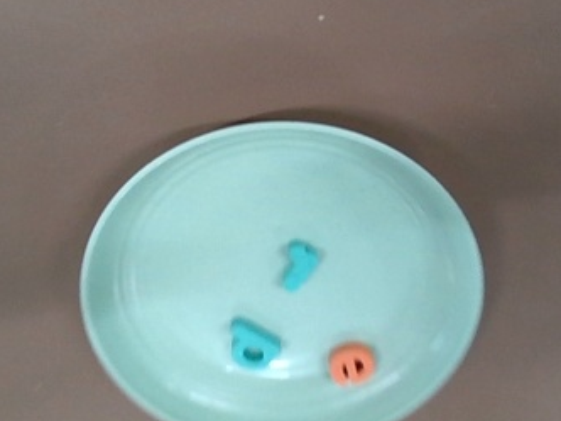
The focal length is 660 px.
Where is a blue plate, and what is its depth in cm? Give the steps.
Location: (267, 246)
Opposite edges: (81, 286), (482, 286)
Span in pixels = 482 - 81 = 401 px
Actual span: about 19.6 cm
Distance from the camera = focal length * actual span / span in pixels = 660 * 19.6 / 401 = 32.3 cm
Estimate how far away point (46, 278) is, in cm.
34.4
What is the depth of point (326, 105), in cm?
30.1
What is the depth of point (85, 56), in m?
0.286
